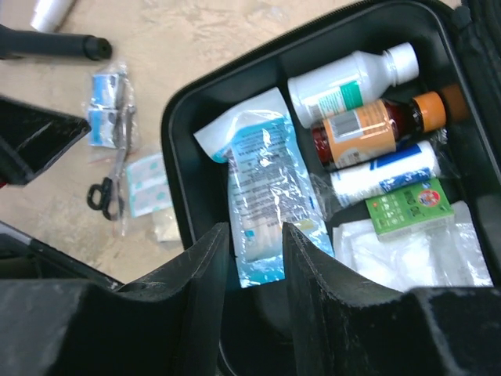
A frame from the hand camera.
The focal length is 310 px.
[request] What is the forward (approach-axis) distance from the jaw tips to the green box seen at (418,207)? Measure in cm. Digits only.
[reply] 6.1
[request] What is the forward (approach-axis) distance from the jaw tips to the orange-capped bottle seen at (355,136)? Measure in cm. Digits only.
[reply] 10.5
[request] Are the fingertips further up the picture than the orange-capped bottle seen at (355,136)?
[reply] no
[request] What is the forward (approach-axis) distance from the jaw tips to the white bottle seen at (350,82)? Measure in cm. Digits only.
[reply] 14.0
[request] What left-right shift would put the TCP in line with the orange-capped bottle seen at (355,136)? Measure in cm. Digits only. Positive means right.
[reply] +7.8
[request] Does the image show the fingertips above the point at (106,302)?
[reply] yes
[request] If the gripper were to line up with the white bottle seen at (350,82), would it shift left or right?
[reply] right
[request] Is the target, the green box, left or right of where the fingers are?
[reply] right
